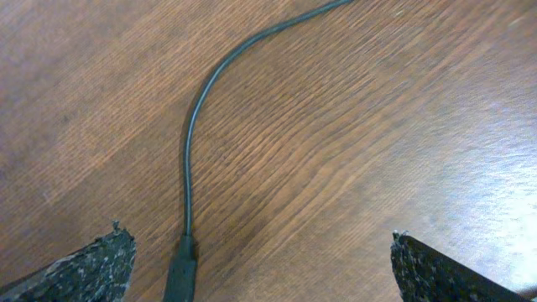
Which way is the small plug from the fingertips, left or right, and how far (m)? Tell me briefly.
That's 0.046 meters to the left.
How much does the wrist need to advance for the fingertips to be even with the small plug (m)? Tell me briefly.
It's 0.031 meters.
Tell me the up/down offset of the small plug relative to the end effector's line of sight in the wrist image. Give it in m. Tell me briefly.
You need 0.050 meters down.
